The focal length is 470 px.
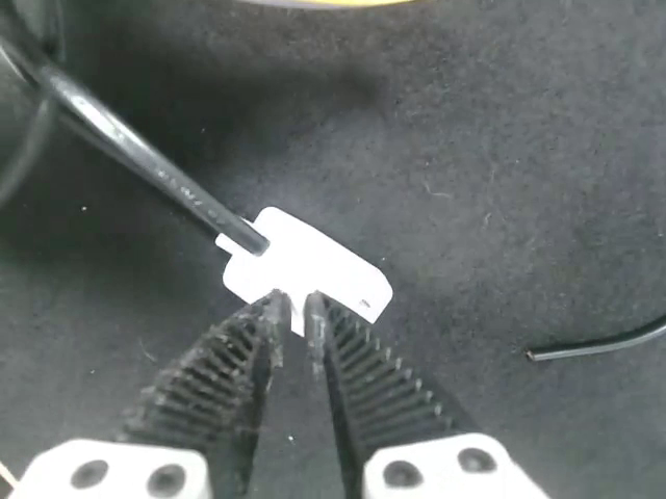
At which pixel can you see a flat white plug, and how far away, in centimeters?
(312, 264), 15.6 centimeters

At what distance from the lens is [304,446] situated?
0.608 feet

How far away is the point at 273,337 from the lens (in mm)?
119

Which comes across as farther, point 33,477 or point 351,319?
point 351,319

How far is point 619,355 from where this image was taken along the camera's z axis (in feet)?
0.580

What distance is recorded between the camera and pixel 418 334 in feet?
0.569

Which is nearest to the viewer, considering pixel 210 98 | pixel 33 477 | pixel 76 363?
pixel 33 477

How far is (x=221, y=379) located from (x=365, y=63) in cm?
10.4

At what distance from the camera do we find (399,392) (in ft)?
0.312

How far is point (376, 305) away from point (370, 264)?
0.015 m

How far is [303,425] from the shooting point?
0.600ft

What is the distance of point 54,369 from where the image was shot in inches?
6.88

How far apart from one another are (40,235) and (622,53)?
0.654 ft

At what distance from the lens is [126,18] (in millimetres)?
144

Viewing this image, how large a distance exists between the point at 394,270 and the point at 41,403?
142 mm

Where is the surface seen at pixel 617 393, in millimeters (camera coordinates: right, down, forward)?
(111, 57, 181)

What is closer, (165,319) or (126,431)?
(126,431)

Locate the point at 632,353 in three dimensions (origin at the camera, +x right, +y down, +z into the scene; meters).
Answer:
(0.114, 0.041, 0.177)

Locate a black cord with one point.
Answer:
[134,150]
